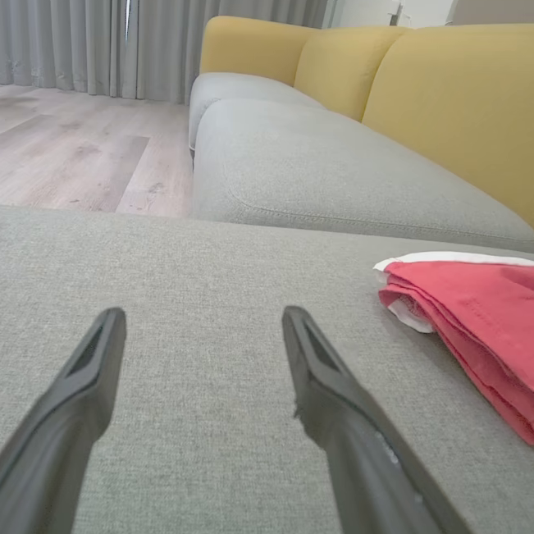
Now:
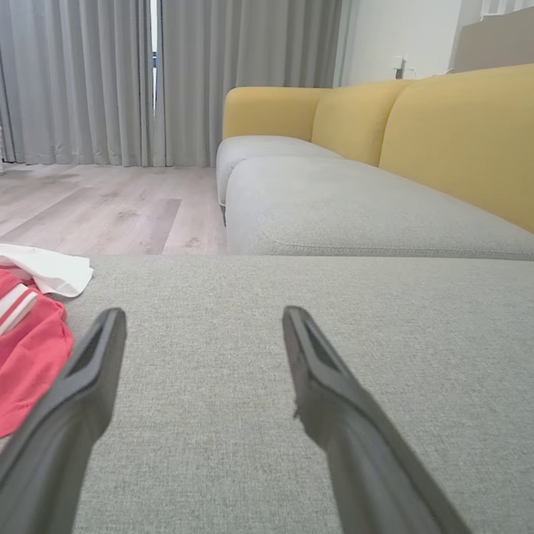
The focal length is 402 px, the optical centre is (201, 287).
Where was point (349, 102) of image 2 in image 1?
[338, 46]
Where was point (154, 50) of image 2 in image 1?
out of view
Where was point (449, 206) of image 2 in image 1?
[434, 175]
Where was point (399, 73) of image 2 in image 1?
[393, 19]
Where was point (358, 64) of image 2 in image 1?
[351, 5]
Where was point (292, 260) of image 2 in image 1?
[257, 234]
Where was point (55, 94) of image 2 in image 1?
[14, 3]
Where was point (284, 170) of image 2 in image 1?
[260, 116]
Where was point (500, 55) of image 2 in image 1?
[505, 11]
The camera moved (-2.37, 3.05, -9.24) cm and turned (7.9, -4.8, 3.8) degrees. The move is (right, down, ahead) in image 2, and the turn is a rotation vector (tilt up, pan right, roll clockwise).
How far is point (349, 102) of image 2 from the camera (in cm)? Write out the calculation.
Same point in image 1: (338, 46)
Lens distortion: small
With the camera's turn undone = (338, 46) rotated by (-7.9, 4.8, -3.8) degrees = (351, 101)
Disparity in x = 351 − 349 = 2 px, too small to triangulate
Depth by eye ≈ 201.0 cm
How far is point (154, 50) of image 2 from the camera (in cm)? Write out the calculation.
Same point in image 1: out of view, so can't triangulate
Depth by eye ≈ 337.6 cm
